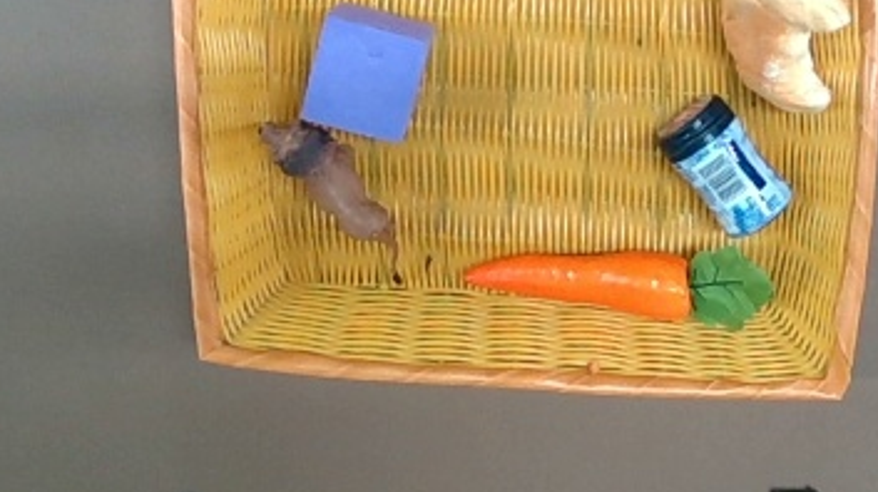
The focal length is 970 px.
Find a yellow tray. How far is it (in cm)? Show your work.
Position in the image: (227, 127)
Edge pixels: (182, 124), (875, 156)
Size in pixels = √((875 − 182)² + (156 − 124)²) = 694 px
True size ≈ 39.3 cm
Distance = focal length × true size / size in pixels = 970 × 39.3 / 694 = 54.9 cm
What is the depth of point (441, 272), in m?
0.62
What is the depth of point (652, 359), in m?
0.59
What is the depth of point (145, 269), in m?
0.62
